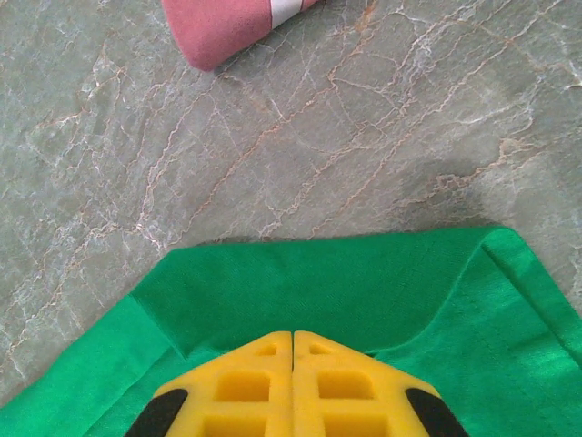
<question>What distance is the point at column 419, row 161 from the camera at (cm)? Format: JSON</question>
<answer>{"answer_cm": 13.1}</answer>
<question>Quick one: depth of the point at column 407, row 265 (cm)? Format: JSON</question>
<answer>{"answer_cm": 13.4}</answer>
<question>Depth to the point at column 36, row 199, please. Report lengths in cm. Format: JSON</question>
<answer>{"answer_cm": 21.0}</answer>
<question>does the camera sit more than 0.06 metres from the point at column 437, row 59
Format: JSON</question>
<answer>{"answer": true}</answer>
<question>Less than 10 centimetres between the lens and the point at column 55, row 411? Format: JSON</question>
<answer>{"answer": false}</answer>
